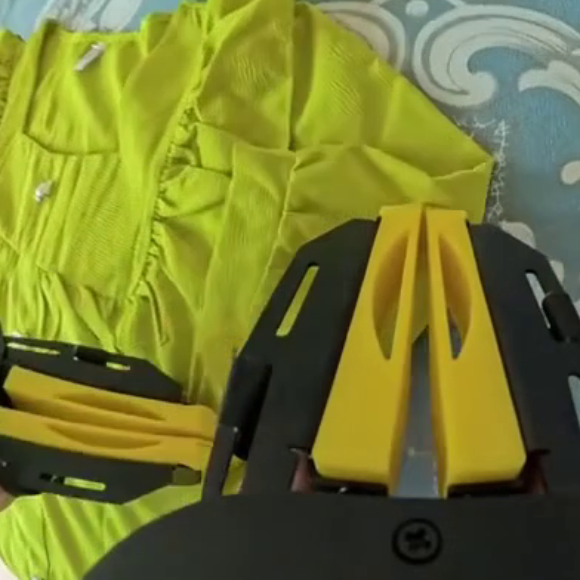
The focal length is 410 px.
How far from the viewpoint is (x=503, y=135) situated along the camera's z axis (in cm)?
16.4

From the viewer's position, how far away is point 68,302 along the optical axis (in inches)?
11.34

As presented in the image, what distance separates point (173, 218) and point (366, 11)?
0.16 metres

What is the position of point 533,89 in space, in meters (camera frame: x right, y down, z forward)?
(0.112, -0.094, 0.155)

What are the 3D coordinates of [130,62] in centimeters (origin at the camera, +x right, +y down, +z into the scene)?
(-13.5, -16.7, 28.9)

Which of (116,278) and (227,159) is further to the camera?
(116,278)

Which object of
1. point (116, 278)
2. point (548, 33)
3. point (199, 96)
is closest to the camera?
point (548, 33)

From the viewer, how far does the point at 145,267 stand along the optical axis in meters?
0.26

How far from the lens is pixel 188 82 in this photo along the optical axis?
243mm

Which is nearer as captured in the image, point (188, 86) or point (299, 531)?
point (299, 531)

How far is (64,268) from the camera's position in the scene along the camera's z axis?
0.973ft

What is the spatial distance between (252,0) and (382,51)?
0.08m

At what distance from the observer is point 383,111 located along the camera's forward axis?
7.40 inches

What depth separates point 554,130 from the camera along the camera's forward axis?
0.15 m

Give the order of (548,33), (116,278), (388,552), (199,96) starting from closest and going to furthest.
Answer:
(388,552) → (548,33) → (199,96) → (116,278)

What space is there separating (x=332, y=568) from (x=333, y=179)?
0.17m

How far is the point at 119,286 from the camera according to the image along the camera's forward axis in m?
0.27

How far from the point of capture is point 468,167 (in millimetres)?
171

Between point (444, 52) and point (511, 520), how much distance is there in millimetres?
206

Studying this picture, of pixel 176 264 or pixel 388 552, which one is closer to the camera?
pixel 388 552

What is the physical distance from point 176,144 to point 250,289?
9.9 centimetres

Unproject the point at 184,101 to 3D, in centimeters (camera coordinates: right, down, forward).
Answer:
(-7.1, -11.2, 24.1)

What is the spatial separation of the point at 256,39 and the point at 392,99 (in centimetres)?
8.2
